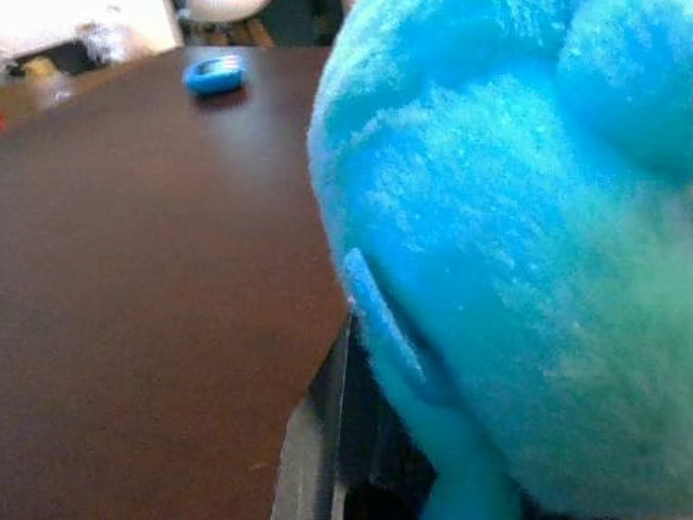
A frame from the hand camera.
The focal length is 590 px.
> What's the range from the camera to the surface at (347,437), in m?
Around 0.068 meters.
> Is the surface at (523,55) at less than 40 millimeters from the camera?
nope
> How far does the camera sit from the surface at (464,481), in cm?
6.4 centimeters or so.
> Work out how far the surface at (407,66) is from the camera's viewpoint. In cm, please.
About 6.6 centimeters from the camera.
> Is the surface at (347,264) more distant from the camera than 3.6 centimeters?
yep
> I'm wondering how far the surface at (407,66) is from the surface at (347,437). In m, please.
About 0.043 meters, straight-line.
